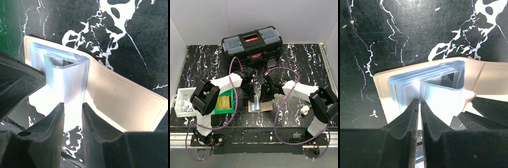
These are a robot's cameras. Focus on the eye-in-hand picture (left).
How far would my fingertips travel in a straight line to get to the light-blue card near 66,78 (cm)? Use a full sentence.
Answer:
Measured at the fingertips, my distance to the light-blue card near 66,78 is 2.7 cm.
